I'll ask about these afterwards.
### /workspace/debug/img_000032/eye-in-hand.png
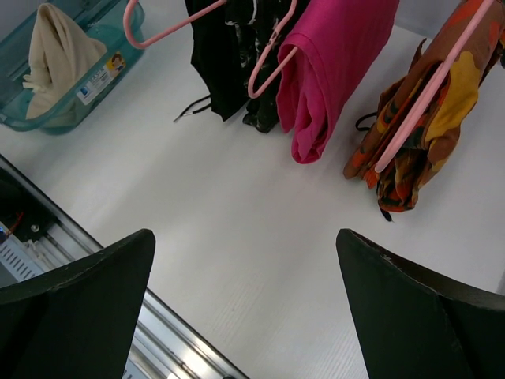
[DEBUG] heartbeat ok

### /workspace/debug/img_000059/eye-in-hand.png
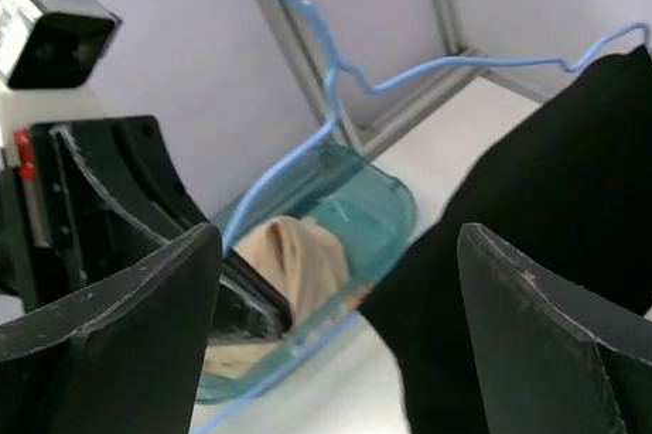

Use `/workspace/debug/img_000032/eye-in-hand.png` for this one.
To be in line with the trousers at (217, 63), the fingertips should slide 0.04 meters to the left.
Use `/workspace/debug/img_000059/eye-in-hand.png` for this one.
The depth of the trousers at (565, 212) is 0.34 meters.
